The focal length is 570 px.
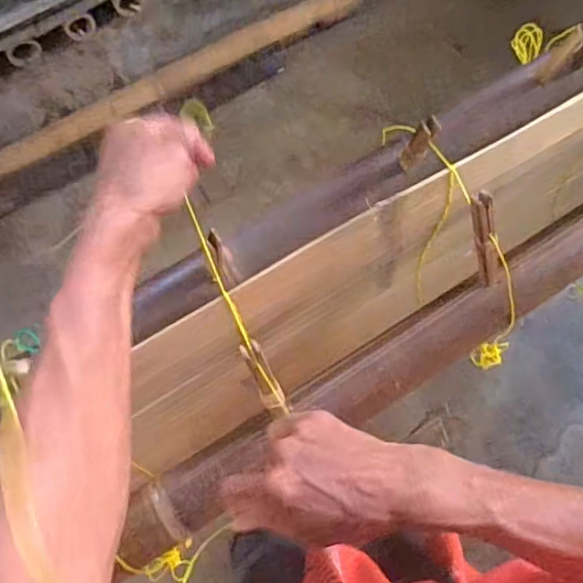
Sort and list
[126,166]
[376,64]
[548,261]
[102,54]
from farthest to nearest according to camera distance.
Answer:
1. [376,64]
2. [102,54]
3. [548,261]
4. [126,166]

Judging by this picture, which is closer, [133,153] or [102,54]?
[133,153]

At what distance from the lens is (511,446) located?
3.846 ft

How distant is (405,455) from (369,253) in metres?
0.173

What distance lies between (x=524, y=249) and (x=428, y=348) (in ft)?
0.372

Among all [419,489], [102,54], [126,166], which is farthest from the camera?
[102,54]

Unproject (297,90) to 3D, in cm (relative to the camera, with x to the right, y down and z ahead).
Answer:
(2.6, -52.5, 149.7)

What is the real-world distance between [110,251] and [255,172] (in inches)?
47.31

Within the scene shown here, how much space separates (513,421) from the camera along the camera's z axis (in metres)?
1.193

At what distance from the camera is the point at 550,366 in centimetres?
123.0

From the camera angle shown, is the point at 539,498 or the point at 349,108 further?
the point at 349,108

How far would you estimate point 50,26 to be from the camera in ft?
4.139

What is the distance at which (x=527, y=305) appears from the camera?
0.440m

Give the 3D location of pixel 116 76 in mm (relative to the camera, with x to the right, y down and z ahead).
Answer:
(-428, -537, 1461)

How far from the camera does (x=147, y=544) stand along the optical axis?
0.398 metres

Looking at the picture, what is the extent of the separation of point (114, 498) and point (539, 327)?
45.89 inches

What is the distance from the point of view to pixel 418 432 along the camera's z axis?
1.172 m

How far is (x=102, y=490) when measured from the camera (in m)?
0.284

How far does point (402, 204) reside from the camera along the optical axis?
411mm

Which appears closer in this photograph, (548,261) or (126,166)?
(126,166)

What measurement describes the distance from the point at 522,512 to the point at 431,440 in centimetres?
90.7

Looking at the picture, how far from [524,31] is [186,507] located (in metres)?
0.536

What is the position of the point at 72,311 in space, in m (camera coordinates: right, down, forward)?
(-0.112, 0.011, 0.304)
